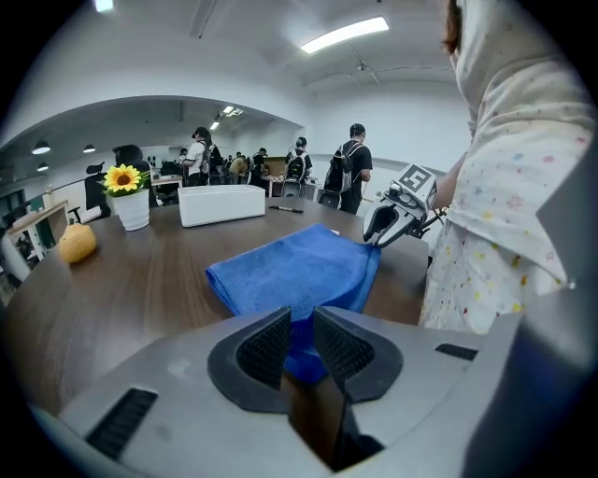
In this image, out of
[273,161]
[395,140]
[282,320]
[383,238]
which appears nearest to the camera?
[282,320]

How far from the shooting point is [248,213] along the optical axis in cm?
42.8

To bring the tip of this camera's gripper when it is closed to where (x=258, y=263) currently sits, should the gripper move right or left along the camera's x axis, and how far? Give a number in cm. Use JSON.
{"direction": "left", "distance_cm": 7.6}

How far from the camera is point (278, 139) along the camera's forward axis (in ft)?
11.55

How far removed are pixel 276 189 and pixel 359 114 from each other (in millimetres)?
2745

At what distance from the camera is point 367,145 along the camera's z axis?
7.331 feet

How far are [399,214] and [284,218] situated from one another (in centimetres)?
33.8

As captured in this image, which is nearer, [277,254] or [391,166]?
[277,254]

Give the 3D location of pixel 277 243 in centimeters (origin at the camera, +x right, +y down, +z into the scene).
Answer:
(-4.9, 0.8, 27.6)

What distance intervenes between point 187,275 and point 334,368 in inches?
8.67

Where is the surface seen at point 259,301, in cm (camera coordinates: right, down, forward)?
(-5.0, 7.3, 15.5)

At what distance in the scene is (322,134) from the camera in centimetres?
278.7

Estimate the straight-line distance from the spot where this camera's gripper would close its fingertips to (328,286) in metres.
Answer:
0.09

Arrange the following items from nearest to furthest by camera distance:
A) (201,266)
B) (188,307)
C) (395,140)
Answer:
(188,307) → (201,266) → (395,140)

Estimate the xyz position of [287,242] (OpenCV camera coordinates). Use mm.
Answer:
(-30, 6, 289)

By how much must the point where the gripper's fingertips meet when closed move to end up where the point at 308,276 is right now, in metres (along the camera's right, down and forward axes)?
(0.002, 0.003, 0.098)

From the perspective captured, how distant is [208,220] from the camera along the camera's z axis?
34.5 cm

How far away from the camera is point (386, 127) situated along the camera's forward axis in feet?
6.16

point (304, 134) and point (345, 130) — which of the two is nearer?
point (345, 130)

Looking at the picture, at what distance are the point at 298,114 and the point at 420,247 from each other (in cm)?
367.2

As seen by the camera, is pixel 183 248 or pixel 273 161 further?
pixel 273 161

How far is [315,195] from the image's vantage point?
2.98m

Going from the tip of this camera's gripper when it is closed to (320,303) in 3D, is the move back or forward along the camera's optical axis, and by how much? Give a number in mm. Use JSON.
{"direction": "forward", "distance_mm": 53}

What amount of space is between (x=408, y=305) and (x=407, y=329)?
171 mm

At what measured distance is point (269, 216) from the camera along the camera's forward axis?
0.48 metres

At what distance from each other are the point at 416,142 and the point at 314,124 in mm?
2276

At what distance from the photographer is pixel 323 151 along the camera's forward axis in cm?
292.4
